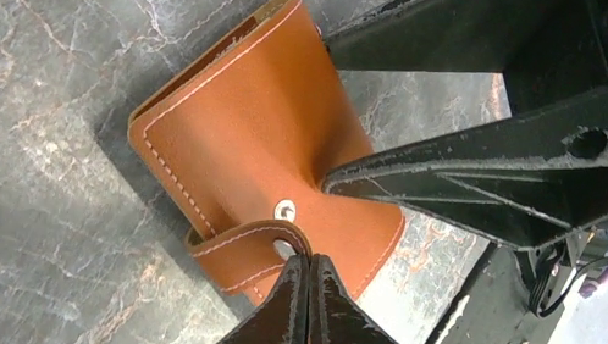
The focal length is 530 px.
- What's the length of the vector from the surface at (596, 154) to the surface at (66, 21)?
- roughly 5.5 in
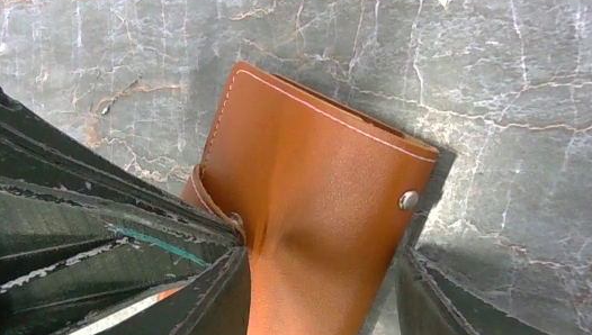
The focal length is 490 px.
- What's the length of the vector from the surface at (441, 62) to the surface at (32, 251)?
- roughly 5.1 in
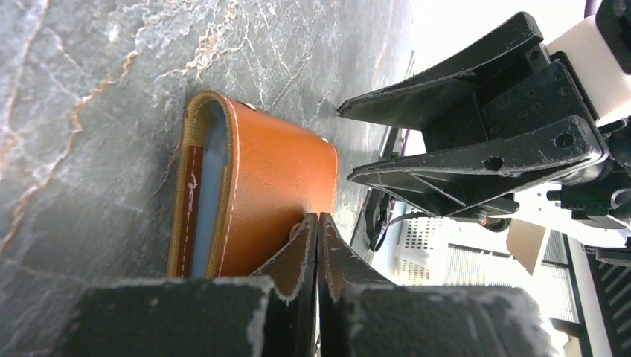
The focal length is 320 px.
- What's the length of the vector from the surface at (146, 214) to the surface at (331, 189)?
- roughly 3.9 in
